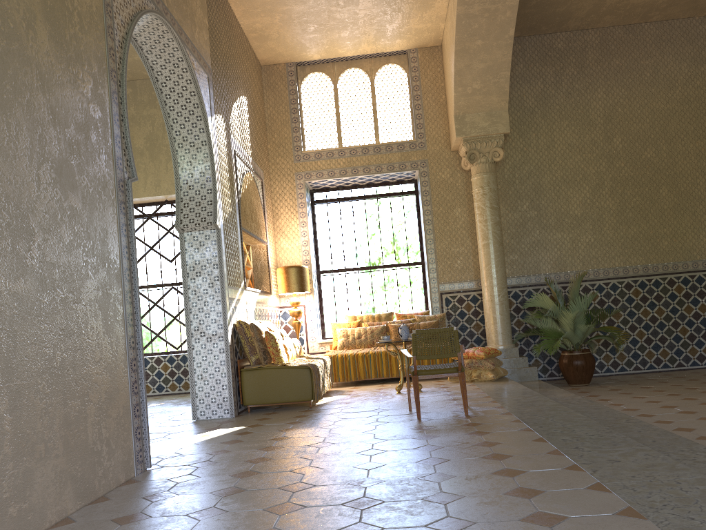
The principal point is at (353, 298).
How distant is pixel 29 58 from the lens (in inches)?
194

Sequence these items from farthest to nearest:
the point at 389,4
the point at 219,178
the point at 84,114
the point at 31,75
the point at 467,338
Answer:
the point at 467,338
the point at 389,4
the point at 219,178
the point at 84,114
the point at 31,75

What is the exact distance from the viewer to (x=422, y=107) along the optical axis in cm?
1495

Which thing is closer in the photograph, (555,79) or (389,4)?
(389,4)

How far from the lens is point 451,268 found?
48.4ft

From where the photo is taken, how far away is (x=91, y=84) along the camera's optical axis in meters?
5.97

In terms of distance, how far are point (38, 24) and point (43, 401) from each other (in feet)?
10.2

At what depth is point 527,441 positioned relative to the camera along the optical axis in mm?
6281

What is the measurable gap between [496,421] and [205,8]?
8312 mm

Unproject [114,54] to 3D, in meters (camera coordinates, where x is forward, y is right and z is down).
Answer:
(6.55, -2.56, -2.63)

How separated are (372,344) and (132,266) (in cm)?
811

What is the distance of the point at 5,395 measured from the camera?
426 centimetres

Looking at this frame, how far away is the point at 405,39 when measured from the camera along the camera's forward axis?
14.5 meters

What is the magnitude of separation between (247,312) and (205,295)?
160 cm

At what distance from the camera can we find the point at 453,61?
13074mm

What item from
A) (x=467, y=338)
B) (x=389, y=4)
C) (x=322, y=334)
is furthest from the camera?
(x=322, y=334)

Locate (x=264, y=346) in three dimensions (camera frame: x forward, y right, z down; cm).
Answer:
(1055, -153, 82)

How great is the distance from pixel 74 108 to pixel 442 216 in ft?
34.0

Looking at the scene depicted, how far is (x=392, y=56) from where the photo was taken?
15296mm

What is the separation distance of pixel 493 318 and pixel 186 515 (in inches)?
401

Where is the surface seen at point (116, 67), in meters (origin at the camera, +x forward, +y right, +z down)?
(6.57, -2.55, -2.49)

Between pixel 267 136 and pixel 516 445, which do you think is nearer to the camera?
pixel 516 445

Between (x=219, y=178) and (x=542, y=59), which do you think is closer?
(x=219, y=178)
